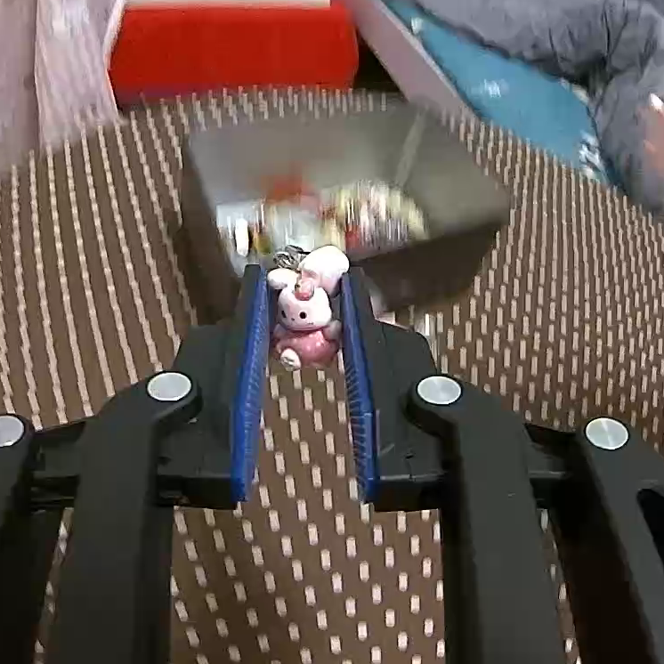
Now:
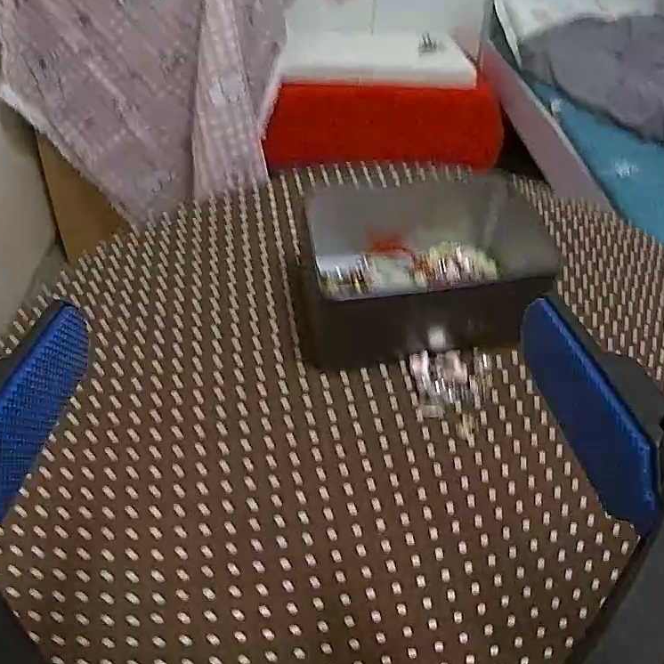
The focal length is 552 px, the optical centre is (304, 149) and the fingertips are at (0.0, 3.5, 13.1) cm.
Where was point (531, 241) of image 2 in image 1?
[467, 185]
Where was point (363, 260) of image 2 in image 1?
[262, 209]
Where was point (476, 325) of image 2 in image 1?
[412, 285]
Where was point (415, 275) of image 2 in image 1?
[324, 225]
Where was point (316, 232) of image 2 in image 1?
[207, 183]
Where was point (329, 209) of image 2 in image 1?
[211, 152]
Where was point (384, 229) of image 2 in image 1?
[279, 172]
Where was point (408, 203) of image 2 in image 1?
[300, 140]
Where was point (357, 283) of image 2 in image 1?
[256, 237]
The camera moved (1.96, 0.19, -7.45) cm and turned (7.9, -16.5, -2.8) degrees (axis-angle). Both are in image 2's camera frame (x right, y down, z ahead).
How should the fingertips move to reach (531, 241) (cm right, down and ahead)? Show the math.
In image 1: (467, 185)
Lens distortion: too large to triangulate
Depth ≈ 31.1 cm
Right of the camera ≈ 13.8 cm
Down from the camera ≈ 5.6 cm
Offset = (right, down, depth) − fingertips = (13.8, 5.6, 31.1) − (0.0, 3.5, 13.1) = (13.8, 2.1, 18.0) cm
Between the fingers? no
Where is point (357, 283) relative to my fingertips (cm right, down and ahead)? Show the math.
In image 1: (256, 237)
Lens distortion: small
Corrected for the turn = (256, 237) rotated by (-7.9, 16.5, 2.8) degrees = (411, 321)
Shift in x = 411 − 357 = 54 px
Pixels from centre = 411 − 304 = 107 px
Depth = (focal length × move right − pixels from centre × move ahead) ÷ shift = (552 × 1.96 − 107 × (-7.45)) ÷ 54 = (1081.92 − (-797.15)) ÷ 54 = 1879.07 ÷ 54 = 34.8 cm
Right of the camera ≈ 3.4 cm
Down from the camera ≈ 8.6 cm
Offset = (right, down, depth) − fingertips = (3.4, 8.6, 34.8) − (0.0, 3.5, 13.1) = (3.4, 5.1, 21.7) cm
Between the fingers? no
